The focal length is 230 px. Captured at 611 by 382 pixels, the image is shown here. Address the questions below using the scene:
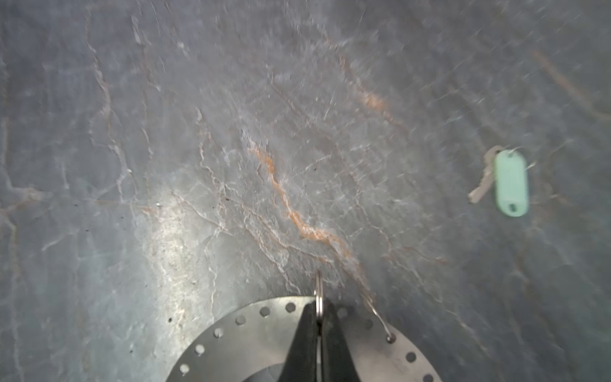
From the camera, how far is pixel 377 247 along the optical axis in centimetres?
15.9

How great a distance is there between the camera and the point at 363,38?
0.21m

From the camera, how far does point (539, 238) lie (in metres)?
0.16

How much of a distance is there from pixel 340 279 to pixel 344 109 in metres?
0.12

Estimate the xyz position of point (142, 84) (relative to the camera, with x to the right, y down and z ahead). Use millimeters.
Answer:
(-134, -82, 197)

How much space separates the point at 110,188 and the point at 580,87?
0.39 meters

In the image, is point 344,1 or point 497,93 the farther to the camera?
point 344,1

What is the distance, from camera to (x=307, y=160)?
0.18 metres

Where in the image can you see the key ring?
[512,184]

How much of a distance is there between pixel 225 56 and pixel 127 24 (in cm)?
9.7

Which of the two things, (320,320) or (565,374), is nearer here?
(320,320)

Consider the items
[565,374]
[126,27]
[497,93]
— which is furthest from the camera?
[126,27]

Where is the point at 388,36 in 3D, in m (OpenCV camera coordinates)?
(0.078, -0.134, 0.211)

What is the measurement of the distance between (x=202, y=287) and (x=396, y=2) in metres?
0.29

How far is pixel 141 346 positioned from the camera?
0.476 ft

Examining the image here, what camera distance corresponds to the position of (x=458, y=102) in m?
0.19

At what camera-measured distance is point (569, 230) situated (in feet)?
0.53

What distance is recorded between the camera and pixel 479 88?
195 millimetres
